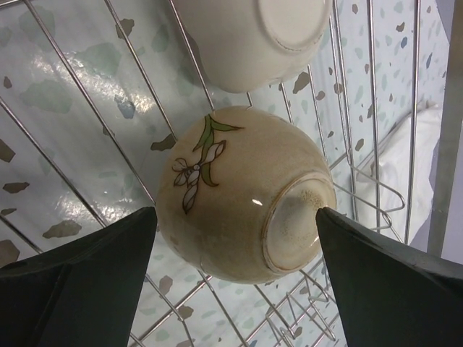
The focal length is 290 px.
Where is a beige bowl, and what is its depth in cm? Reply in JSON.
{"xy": [247, 182], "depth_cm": 13.9}
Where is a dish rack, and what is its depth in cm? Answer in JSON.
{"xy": [296, 310], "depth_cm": 37.9}
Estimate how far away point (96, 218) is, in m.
0.177
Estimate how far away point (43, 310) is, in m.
0.064
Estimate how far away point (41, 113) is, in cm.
14.4
